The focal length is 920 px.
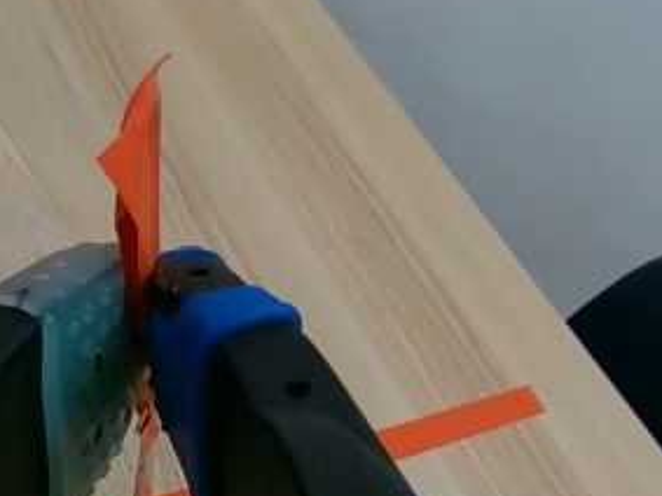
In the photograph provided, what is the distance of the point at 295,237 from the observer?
59.2 cm

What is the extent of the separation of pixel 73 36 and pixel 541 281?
2.604 feet

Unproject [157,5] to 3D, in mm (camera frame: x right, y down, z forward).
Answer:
(-136, -189, 707)

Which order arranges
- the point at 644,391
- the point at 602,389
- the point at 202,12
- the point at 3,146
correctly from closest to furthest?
the point at 3,146, the point at 602,389, the point at 644,391, the point at 202,12

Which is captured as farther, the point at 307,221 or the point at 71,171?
the point at 307,221

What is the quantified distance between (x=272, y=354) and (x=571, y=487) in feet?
1.58

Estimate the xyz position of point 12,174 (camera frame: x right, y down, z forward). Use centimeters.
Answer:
(-19.3, -4.5, 54.0)

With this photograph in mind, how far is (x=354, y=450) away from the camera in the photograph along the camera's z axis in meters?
0.08

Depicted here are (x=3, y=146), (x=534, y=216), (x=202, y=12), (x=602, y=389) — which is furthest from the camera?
(x=534, y=216)

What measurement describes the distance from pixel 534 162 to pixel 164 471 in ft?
2.58

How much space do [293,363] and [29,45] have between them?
588mm

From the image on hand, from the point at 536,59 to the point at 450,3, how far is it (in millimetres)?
117

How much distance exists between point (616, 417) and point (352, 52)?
353mm

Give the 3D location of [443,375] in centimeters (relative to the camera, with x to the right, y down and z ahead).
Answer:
(6.6, 7.7, 56.0)

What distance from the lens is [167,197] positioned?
0.57 m

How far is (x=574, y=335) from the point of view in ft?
2.05

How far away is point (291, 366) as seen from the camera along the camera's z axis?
95 millimetres

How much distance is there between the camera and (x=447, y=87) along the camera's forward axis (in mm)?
1070

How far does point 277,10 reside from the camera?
760mm

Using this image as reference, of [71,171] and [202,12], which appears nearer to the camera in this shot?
[71,171]

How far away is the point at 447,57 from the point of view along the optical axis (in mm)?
1044

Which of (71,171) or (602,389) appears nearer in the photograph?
(71,171)

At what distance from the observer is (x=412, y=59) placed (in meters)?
1.05
